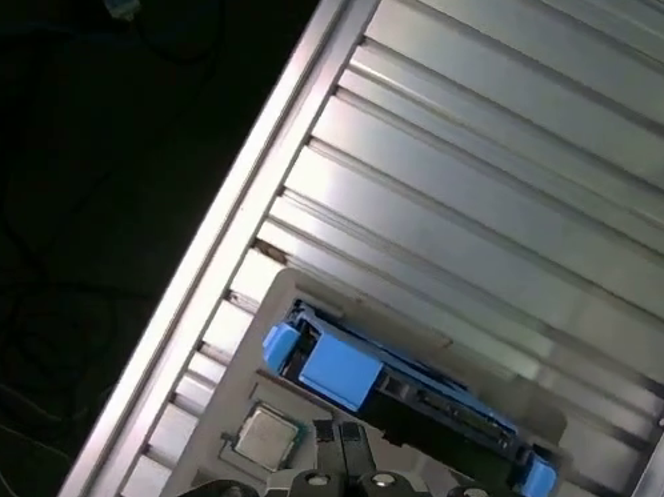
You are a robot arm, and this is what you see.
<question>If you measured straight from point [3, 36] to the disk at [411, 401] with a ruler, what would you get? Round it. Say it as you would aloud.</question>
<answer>one hundred twenty-eight centimetres</answer>
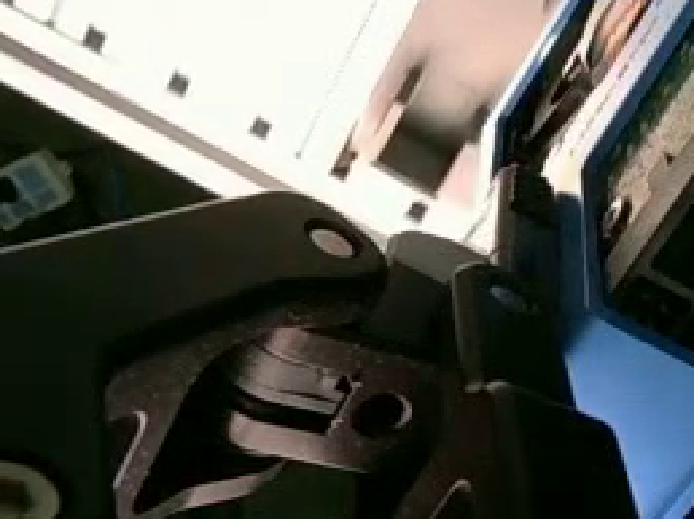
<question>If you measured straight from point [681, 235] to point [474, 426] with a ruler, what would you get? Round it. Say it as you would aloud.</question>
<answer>four centimetres</answer>
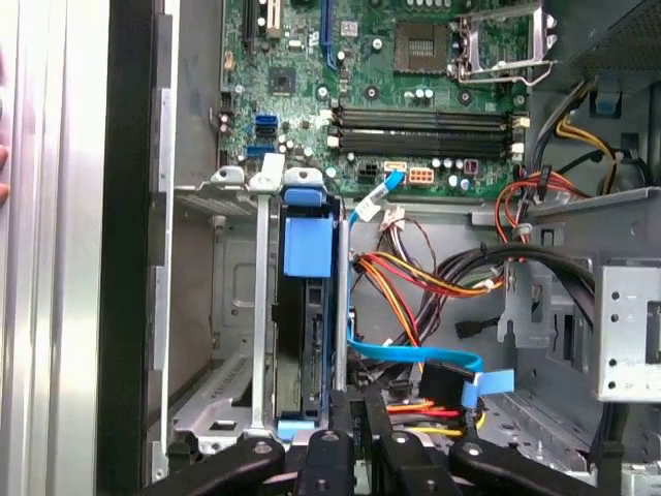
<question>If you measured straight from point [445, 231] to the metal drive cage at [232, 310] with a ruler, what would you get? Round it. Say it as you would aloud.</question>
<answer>nineteen centimetres</answer>
